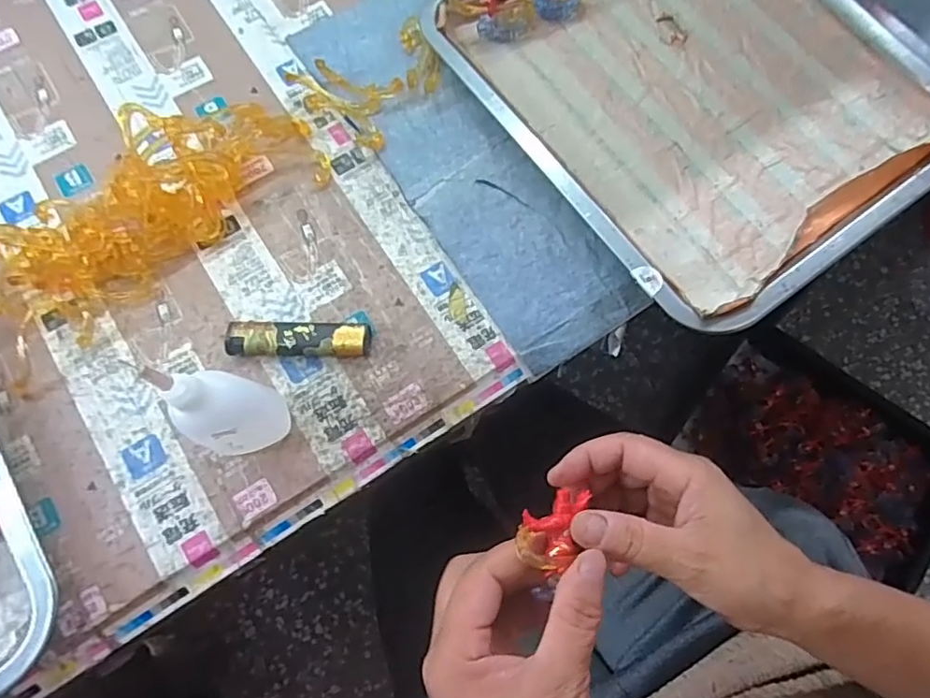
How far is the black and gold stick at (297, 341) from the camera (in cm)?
34.1
